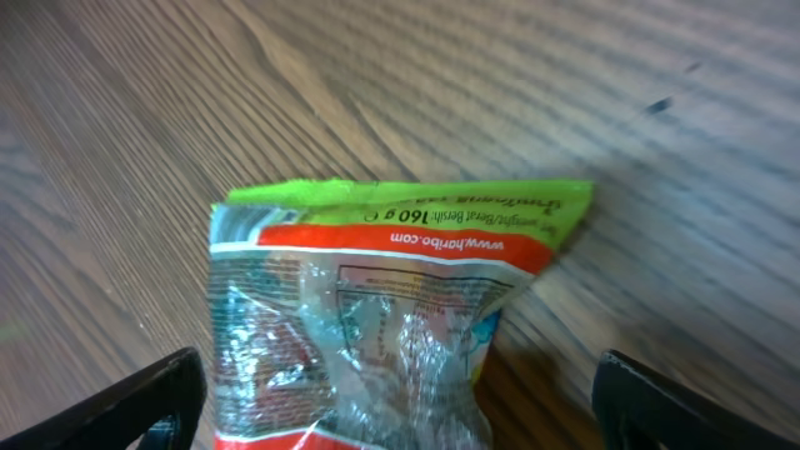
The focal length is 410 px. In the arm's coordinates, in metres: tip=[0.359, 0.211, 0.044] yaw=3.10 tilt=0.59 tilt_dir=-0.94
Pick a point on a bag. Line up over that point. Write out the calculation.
Bag: at (368, 270)
Going straight down, the gripper lands at: (417, 354)
Error right in the image ≈ -0.014 m
Error up in the image ≈ 0.022 m
Image right, in the arm's axes = (cos(yaw), sin(yaw)) = (cos(3.10), sin(3.10)) = (-0.999, 0.042)
Image up, in the arm's axes = (-sin(yaw), cos(yaw)) = (-0.042, -0.999)
Move = error right × image right + error up × image up = -0.014 × (-0.999, 0.042) + 0.022 × (-0.042, -0.999) = (0.013, -0.023) m
Goal = tip + move = (0.359, 0.211) + (0.013, -0.023) = (0.372, 0.188) m
Length of the move = √(0.013² + (-0.023)²) = 0.026 m
Lined up before moving (within 0.02 m)? 0.026 ≥ 0.02, so no
